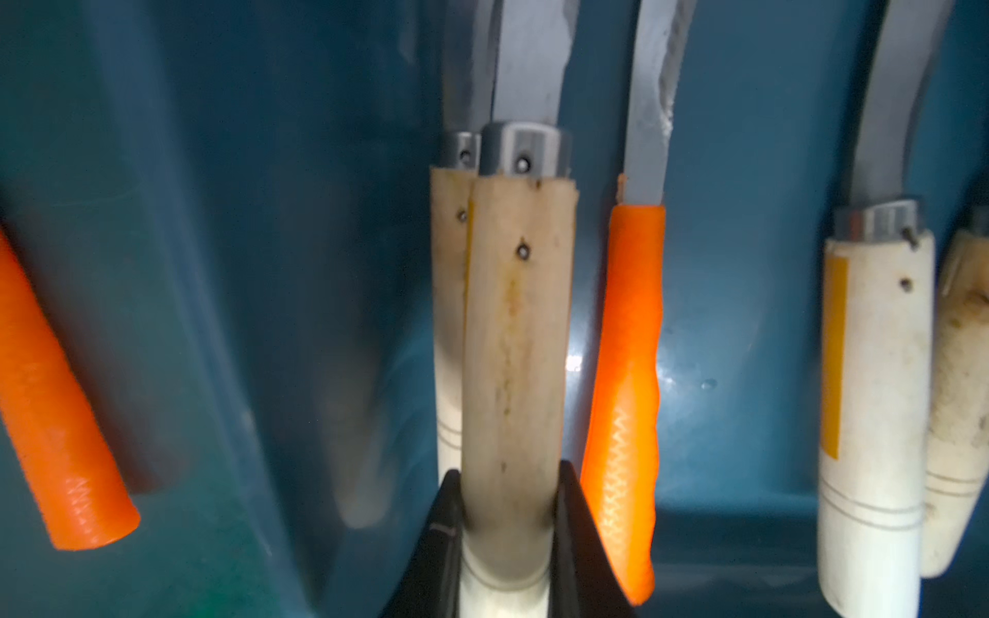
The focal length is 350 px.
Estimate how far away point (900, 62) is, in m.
0.084
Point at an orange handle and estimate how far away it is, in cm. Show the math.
Position in the image: (619, 470)
Opposite edges: (592, 403), (658, 405)
Size in the image = sqrt((658 - 592)**2 + (405 - 403)**2) = 66 px
Real size ~ 2.1 cm
Distance = focal length * real size / size in the image = 350 * 2.1 / 66 = 11.1 cm
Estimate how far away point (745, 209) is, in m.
0.106
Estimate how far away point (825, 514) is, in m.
0.115
